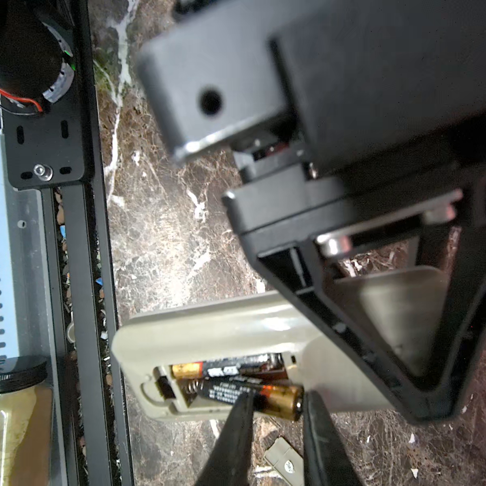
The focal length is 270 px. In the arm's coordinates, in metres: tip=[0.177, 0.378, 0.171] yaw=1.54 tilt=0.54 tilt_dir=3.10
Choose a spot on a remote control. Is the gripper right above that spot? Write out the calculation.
Remote control: pixel (227, 324)
Spot straight below the gripper: (273, 408)
Error right in the picture ≈ -0.017 m
Error up in the picture ≈ 0.027 m
Picture right, in the arm's axes = (cos(yaw), sin(yaw)) = (cos(1.54), sin(1.54)) = (0.031, 1.000)
Picture up, in the arm's axes = (-sin(yaw), cos(yaw)) = (-1.000, 0.031)
Move = error right × picture right + error up × picture up = -0.017 × (0.031, 1.000) + 0.027 × (-1.000, 0.031) = (-0.028, -0.016) m
New position = tip + move = (0.177, 0.378) + (-0.028, -0.016) = (0.149, 0.362) m
Length of the move = √((-0.028)² + (-0.016)²) = 0.032 m
Lined up (within 0.02 m)? 0.032 ≥ 0.02, so no
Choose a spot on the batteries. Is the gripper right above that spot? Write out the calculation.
Batteries: pixel (239, 363)
Spot straight below the gripper: (273, 408)
Error right in the picture ≈ -0.012 m
Error up in the picture ≈ 0.014 m
Picture right, in the arm's axes = (cos(yaw), sin(yaw)) = (cos(1.54), sin(1.54)) = (0.031, 1.000)
Picture up, in the arm's axes = (-sin(yaw), cos(yaw)) = (-1.000, 0.031)
Move = error right × picture right + error up × picture up = -0.012 × (0.031, 1.000) + 0.014 × (-1.000, 0.031) = (-0.014, -0.012) m
New position = tip + move = (0.177, 0.378) + (-0.014, -0.012) = (0.163, 0.366) m
Length of the move = √((-0.014)² + (-0.012)²) = 0.018 m
Lined up (within 0.02 m)? 0.018 < 0.02, so yes
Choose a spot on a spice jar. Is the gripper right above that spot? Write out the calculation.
Spice jar: pixel (6, 420)
Spot straight below the gripper: (273, 408)
Error right in the picture ≈ -0.200 m
Error up in the picture ≈ -0.058 m
Picture right, in the arm's axes = (cos(yaw), sin(yaw)) = (cos(1.54), sin(1.54)) = (0.031, 1.000)
Picture up, in the arm's axes = (-sin(yaw), cos(yaw)) = (-1.000, 0.031)
Move = error right × picture right + error up × picture up = -0.200 × (0.031, 1.000) + (-0.058) × (-1.000, 0.031) = (0.052, -0.202) m
New position = tip + move = (0.177, 0.378) + (0.052, -0.202) = (0.229, 0.176) m
Length of the move = √(0.052² + (-0.202)²) = 0.209 m
Lined up (within 0.02 m)? 0.209 ≥ 0.02, so no
